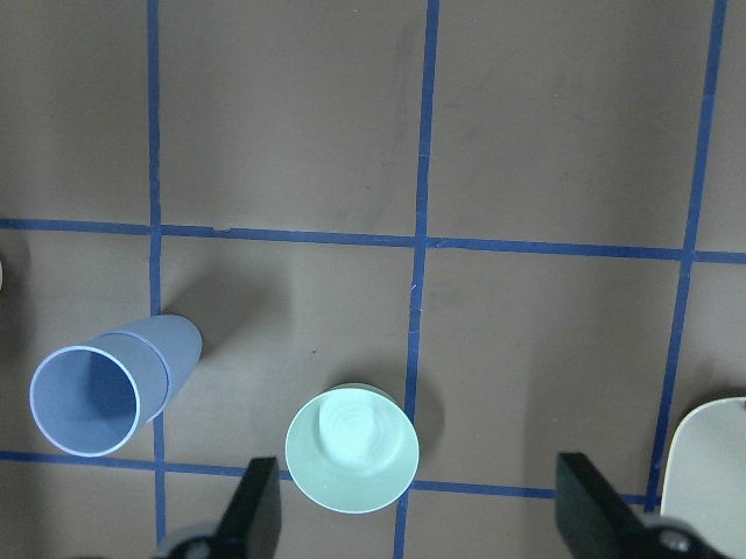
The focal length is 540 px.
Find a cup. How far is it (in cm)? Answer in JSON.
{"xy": [101, 387], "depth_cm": 43.8}
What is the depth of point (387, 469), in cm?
51.5
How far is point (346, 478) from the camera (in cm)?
51.8
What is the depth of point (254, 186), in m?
0.49
